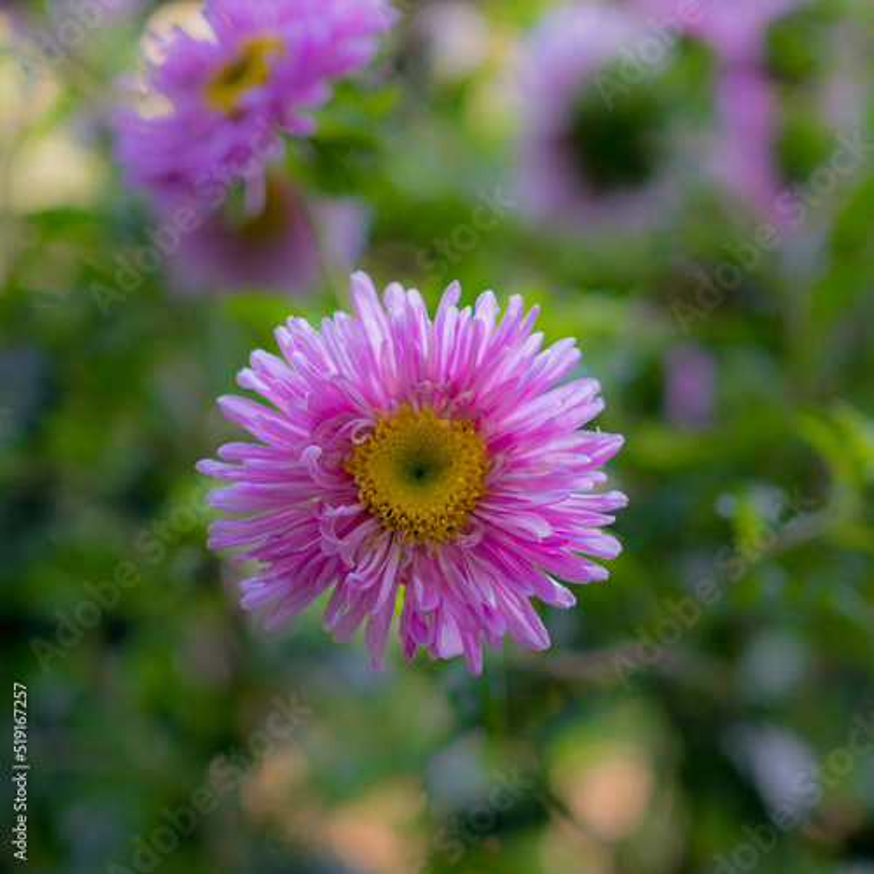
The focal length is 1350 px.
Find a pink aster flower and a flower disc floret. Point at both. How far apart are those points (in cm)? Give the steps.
Pink aster flower: pixel (418, 472), depth ≈ 21.8 cm
Flower disc floret: pixel (422, 474), depth ≈ 21.8 cm
Gap across the image ≈ 0.1 cm
Depth gap = 21.8 - 21.8 = 0.0 cm
Total distance = √(gap across the image² + depth gap²) = √(0.1² + 0.0²) = 0.1 cm
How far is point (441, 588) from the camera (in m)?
0.213
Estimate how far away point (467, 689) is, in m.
0.249
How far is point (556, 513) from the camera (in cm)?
20.7
